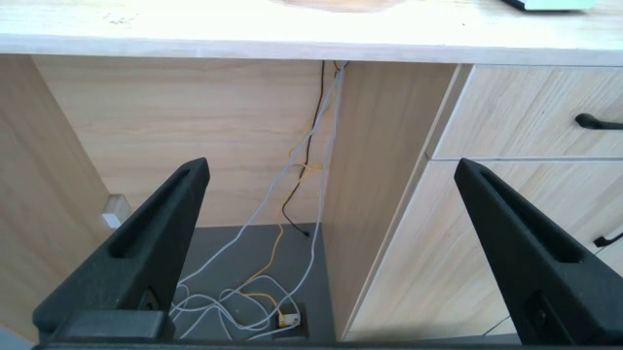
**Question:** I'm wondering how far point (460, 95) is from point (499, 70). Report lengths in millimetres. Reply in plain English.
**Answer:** Approximately 44 millimetres.

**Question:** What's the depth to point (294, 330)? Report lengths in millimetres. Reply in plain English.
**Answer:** Around 1051 millimetres.

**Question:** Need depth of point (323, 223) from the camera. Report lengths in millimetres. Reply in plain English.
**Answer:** It's roughly 1214 millimetres from the lens.

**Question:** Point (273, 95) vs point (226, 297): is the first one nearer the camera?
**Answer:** Yep.

